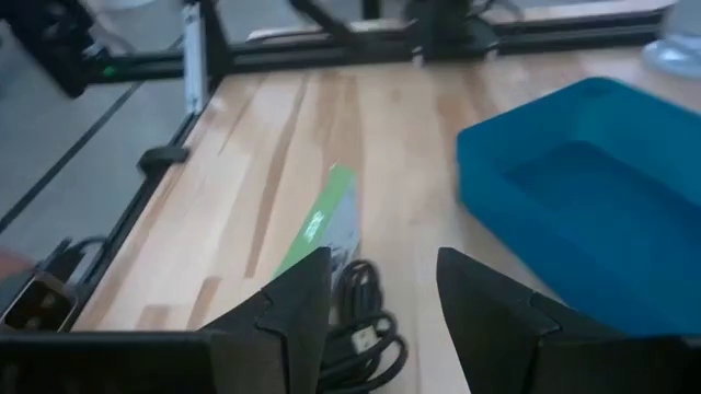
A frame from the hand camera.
Input: Which is nearer to us in this shot, the spot at pixel (38, 305) or the spot at pixel (233, 326)? Format: JSON
Output: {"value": "spot at pixel (233, 326)"}
Input: Which is nearer to us in this shot, the spot at pixel (91, 299) or the spot at pixel (661, 73)? Format: JSON
Output: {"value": "spot at pixel (91, 299)"}
Input: Which is nearer to us in this shot, the spot at pixel (489, 185) or the spot at pixel (566, 47)? Format: JSON
Output: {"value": "spot at pixel (489, 185)"}
